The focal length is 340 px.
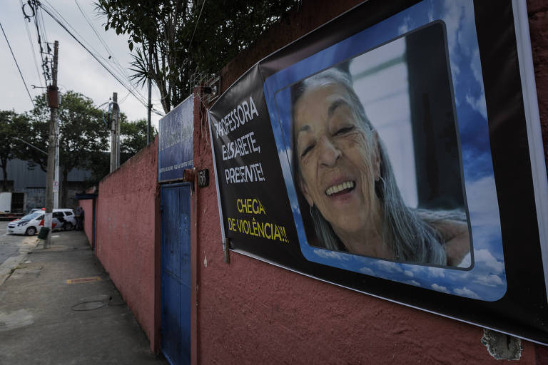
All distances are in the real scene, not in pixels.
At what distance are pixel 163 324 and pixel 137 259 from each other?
1.78m

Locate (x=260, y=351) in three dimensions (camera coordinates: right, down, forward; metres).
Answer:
(-0.10, 1.23, 2.47)

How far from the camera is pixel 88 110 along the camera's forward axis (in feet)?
95.7

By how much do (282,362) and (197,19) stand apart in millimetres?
3405

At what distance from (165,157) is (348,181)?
3897 millimetres

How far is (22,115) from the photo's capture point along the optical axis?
28.5 metres

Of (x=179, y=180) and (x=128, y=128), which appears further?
(x=128, y=128)

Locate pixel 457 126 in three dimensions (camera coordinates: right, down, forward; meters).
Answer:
(0.61, -0.19, 1.13)

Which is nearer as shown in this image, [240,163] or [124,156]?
[240,163]

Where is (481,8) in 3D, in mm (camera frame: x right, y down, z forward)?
(630, -527, 1031)

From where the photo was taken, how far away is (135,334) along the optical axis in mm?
5875

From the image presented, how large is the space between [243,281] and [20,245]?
17.7m

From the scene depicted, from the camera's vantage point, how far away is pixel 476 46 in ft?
3.48

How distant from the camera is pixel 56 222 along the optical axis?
2297 cm

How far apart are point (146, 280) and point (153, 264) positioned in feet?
2.06

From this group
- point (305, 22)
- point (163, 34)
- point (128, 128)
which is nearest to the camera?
point (305, 22)

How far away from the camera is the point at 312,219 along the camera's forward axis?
190 centimetres

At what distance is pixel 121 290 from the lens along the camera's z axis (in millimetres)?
8039

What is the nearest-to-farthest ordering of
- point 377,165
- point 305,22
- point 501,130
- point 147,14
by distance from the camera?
point 501,130
point 377,165
point 305,22
point 147,14

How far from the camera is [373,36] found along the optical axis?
54.7 inches

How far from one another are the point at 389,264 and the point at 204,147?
8.59 feet

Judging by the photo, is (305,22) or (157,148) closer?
(305,22)

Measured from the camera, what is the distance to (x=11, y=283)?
910 centimetres
